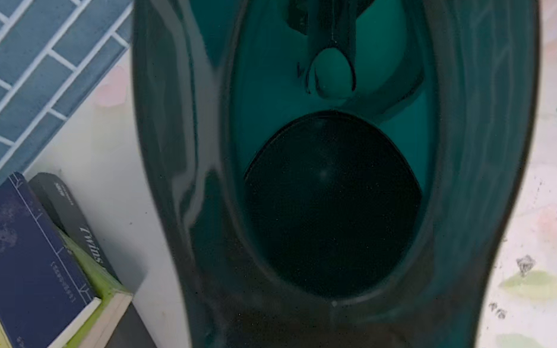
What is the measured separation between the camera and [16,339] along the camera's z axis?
379 mm

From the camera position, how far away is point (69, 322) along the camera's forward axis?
369 millimetres

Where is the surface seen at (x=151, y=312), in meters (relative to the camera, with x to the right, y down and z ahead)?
(-0.134, 0.142, 0.427)

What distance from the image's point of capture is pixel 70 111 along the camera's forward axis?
58.1cm

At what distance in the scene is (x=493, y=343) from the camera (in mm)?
286

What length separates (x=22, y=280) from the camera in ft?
1.348

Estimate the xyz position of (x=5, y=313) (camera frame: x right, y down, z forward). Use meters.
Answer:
(-0.260, 0.128, 0.398)

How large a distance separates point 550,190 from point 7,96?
59.2cm

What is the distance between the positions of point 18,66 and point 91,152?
109mm

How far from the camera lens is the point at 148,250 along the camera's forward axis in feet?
1.486

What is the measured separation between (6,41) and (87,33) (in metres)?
0.080

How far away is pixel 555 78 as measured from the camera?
33.4 centimetres

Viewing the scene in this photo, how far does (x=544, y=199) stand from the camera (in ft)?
1.006

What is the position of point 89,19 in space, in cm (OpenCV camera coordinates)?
(-21.2, -15.8, 53.2)

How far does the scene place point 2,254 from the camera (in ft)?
1.429
